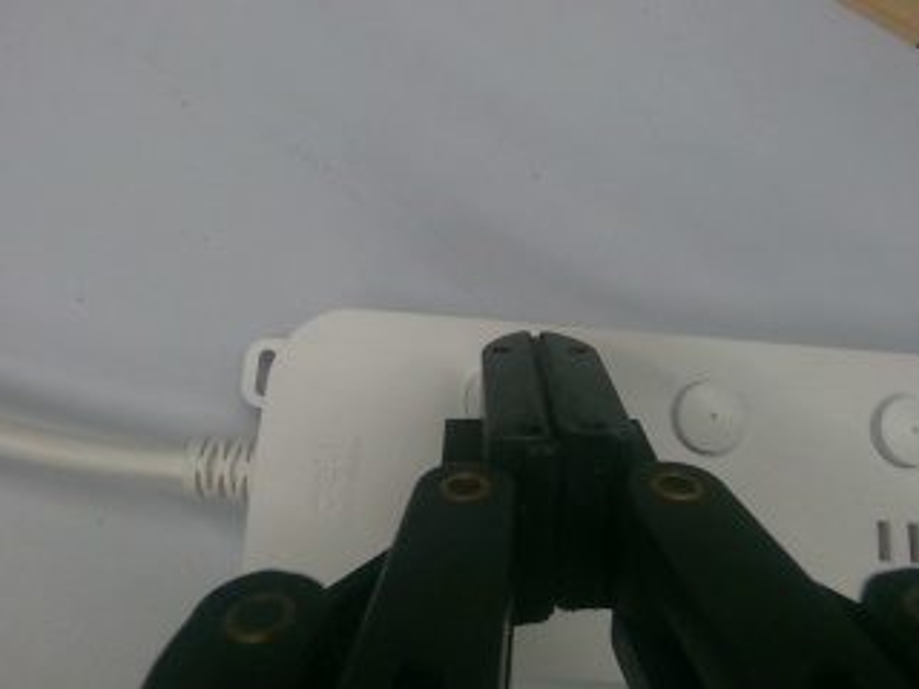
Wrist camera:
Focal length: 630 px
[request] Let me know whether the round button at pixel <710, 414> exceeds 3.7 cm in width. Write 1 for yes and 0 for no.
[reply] 0
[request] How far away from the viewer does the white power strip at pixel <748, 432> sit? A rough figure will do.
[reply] Approx. 13 cm
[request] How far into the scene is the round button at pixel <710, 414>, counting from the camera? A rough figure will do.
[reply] Approx. 13 cm
